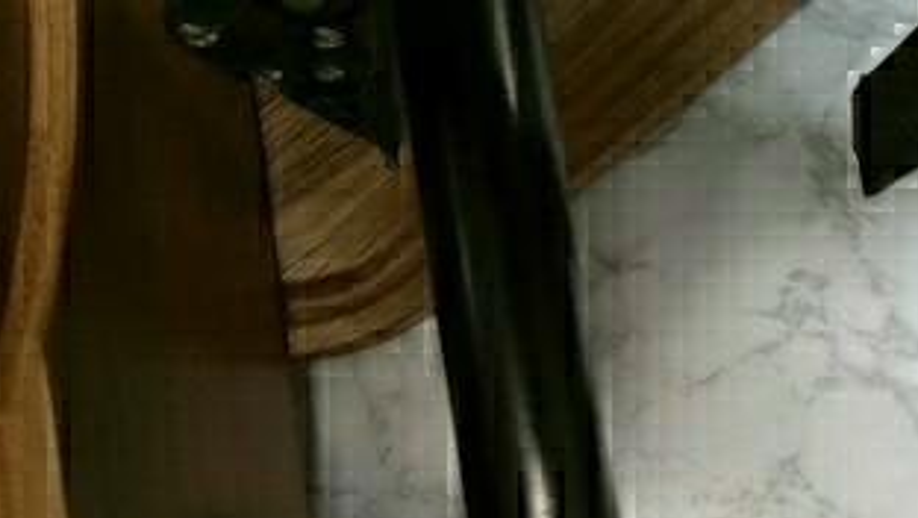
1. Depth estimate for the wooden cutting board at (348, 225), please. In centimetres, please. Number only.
19.8
